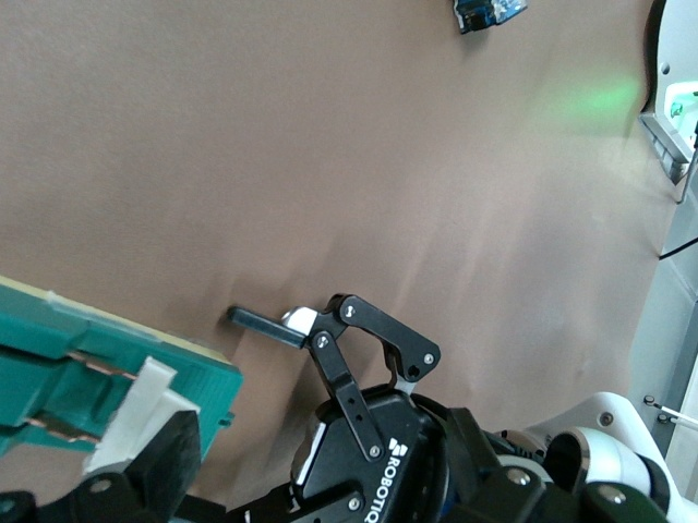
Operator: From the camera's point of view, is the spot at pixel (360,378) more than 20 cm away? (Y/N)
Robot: Y.
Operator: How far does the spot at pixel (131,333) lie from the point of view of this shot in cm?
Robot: ~16.1 cm.
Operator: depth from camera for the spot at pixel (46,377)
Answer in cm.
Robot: ~12.6 cm.
